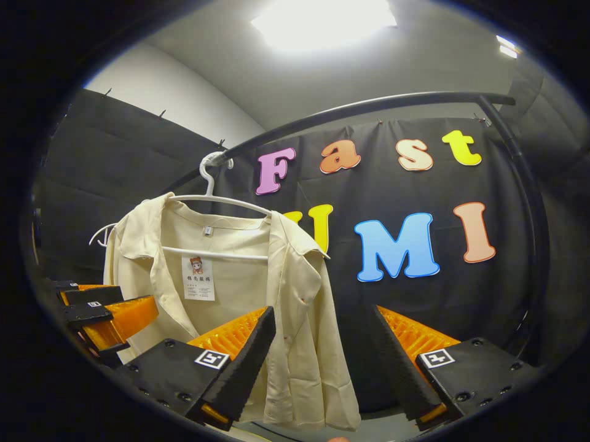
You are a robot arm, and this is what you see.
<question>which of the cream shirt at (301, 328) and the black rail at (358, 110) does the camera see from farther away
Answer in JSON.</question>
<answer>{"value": "cream shirt"}</answer>
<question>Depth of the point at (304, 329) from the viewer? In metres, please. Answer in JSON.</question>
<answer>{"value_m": 0.267}</answer>
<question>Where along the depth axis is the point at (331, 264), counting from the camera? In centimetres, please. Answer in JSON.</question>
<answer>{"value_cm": 84.0}</answer>
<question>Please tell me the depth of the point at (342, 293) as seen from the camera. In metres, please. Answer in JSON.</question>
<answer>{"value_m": 0.777}</answer>
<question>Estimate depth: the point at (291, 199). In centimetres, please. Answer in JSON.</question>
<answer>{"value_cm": 105.4}</answer>
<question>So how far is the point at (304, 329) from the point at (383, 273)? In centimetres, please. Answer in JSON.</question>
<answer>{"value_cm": 57.6}</answer>
